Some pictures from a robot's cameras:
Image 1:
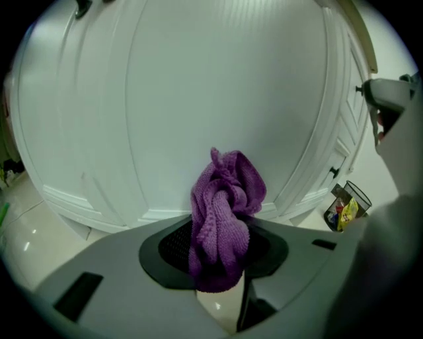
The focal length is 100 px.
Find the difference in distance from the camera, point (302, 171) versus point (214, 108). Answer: by 53 mm
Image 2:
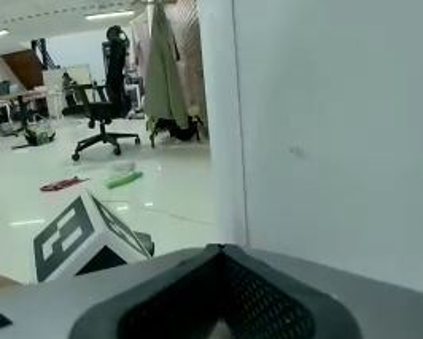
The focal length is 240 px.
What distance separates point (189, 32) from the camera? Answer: Around 2295 mm.
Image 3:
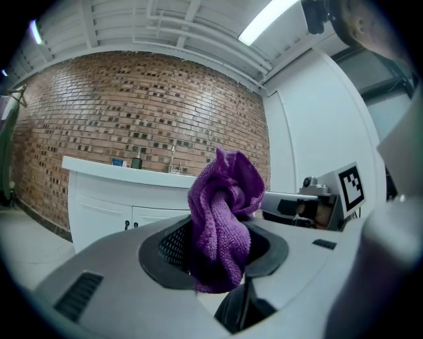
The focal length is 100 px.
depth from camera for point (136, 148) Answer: That's 719 mm.
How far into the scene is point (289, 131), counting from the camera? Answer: Roughly 1141 mm from the viewpoint.
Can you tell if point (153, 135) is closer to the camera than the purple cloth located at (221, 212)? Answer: no
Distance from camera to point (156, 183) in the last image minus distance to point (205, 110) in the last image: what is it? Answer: Something like -720 mm.
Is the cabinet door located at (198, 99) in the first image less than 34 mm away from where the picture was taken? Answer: no
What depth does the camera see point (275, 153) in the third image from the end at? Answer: Estimated at 100 mm.
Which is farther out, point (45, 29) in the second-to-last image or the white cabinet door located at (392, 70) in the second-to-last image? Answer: Point (45, 29) in the second-to-last image is more distant.
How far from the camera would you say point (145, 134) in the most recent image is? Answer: I'd estimate 762 mm.
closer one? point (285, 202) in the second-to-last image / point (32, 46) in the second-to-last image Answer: Point (285, 202) in the second-to-last image is the nearer one.
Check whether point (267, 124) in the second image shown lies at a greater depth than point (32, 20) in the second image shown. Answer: no
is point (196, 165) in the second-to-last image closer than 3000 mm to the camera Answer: yes
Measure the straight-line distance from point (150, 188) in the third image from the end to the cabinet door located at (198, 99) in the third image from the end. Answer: Close to 92 mm.
